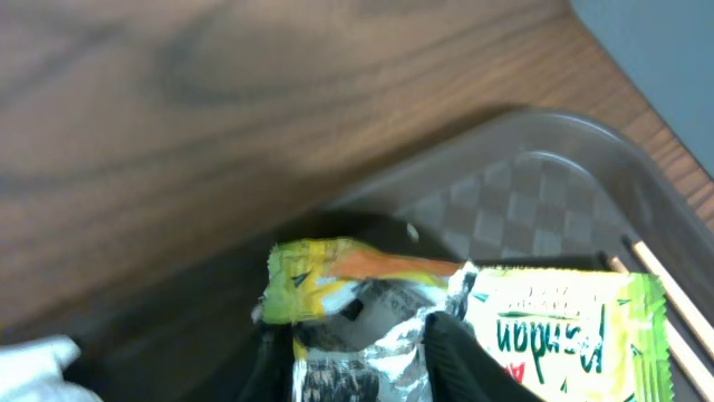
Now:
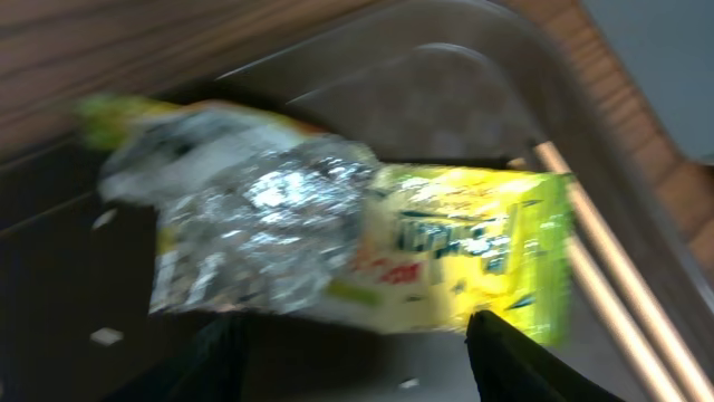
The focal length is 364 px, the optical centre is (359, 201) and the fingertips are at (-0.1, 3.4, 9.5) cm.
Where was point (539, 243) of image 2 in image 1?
[636, 342]
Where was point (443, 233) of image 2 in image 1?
[542, 333]
